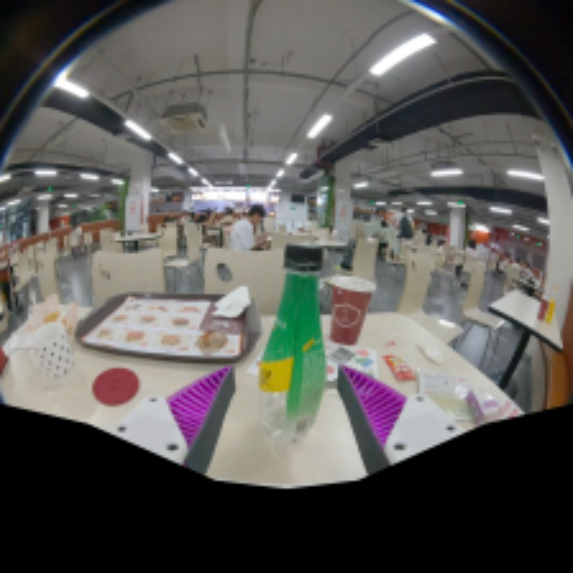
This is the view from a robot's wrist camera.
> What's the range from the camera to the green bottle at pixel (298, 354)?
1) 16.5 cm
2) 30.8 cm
1
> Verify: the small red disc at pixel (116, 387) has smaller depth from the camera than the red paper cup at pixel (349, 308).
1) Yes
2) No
1
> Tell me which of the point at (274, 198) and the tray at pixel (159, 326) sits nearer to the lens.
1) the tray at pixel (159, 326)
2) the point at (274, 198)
1
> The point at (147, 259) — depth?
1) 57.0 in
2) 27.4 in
2
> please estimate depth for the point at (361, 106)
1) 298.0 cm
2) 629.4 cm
1
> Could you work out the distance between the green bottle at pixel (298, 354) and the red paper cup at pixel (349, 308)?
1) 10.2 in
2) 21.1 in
1
